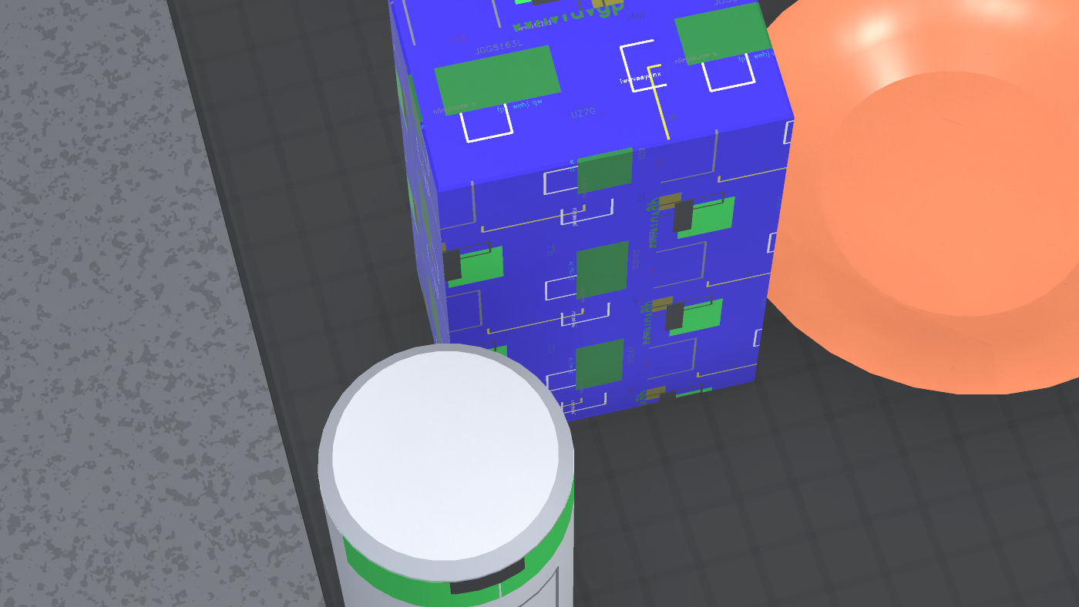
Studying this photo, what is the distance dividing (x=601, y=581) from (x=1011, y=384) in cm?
13.5

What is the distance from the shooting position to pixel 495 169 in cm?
70.4

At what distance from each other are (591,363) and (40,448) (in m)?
0.759

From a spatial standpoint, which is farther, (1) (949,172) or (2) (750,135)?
(1) (949,172)

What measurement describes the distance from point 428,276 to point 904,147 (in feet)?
0.552

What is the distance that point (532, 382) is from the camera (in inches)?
28.77

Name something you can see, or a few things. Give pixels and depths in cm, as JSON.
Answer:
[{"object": "box", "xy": [595, 187], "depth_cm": 72.0}]

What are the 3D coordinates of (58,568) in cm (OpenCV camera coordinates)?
(-25.5, 14.1, 149.2)

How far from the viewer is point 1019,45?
2.955 feet

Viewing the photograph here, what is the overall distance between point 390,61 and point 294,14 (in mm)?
36

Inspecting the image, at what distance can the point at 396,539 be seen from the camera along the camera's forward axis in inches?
27.99

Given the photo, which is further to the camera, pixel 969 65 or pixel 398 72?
pixel 969 65

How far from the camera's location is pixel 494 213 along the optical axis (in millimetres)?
720

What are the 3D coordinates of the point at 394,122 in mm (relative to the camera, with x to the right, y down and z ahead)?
(-46, -58, 901)

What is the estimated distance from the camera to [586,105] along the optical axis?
712 mm

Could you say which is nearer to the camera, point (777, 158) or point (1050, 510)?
point (777, 158)

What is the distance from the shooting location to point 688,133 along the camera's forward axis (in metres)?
0.708

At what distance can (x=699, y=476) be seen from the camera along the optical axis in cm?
84.9
